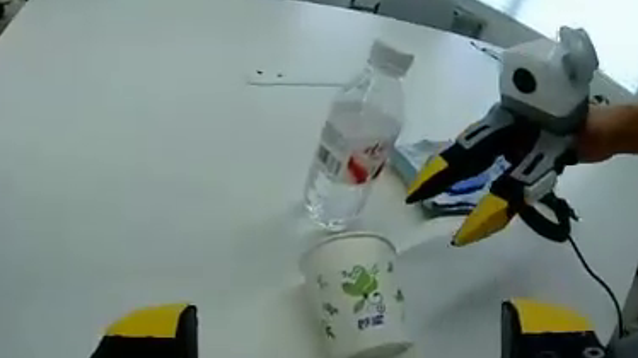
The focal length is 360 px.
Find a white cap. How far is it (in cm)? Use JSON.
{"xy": [391, 60], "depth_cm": 25.4}
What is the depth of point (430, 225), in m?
0.385
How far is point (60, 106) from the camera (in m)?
0.324
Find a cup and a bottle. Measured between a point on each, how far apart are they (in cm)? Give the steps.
Cup: pixel (352, 280), depth ~ 21.9 cm
Bottle: pixel (364, 120), depth ~ 27.0 cm
Offset across the image ~ 10.6 cm
Depth offset = 27.0 - 21.9 = 5.1 cm
Total distance = sqrt(offset across the image**2 + depth offset**2) = sqrt(10.6**2 + 5.1**2) = 11.8 cm
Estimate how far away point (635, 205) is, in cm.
67.6
